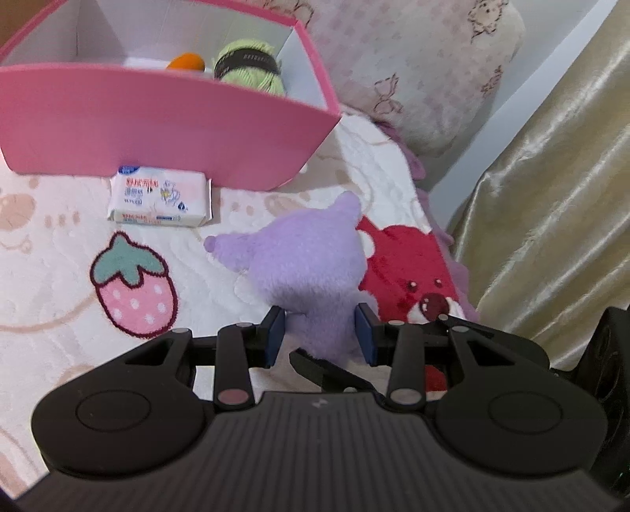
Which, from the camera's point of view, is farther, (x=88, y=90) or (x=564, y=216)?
(x=564, y=216)

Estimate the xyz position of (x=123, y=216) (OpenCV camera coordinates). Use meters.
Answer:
(-0.149, -0.020, 0.188)

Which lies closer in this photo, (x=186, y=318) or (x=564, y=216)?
(x=186, y=318)

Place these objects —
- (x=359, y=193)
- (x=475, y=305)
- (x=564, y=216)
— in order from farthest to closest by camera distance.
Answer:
1. (x=475, y=305)
2. (x=564, y=216)
3. (x=359, y=193)

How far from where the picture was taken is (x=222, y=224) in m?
0.243

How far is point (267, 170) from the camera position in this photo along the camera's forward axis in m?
0.254

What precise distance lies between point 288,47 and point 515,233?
24.01 inches

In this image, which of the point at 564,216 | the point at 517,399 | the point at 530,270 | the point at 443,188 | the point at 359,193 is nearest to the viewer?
the point at 517,399

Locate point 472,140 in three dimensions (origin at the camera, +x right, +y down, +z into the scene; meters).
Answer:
(0.478, -0.317, 0.782)

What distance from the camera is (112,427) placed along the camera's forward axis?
0.042 metres

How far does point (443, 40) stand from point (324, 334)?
1.502 feet

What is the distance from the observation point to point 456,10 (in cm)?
30.6

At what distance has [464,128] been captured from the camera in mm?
535

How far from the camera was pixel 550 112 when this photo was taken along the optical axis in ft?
1.389

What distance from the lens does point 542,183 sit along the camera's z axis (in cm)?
49.2

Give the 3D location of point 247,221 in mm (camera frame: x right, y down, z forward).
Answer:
(-64, -19, 256)

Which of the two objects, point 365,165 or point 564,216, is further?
point 564,216

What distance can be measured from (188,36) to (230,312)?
32.7 centimetres

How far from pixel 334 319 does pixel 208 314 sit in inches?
3.93

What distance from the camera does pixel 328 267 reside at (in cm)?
16.1

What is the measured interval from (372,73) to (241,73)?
0.219 m

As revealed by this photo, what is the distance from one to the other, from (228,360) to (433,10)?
0.482 metres

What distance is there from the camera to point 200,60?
0.274 meters
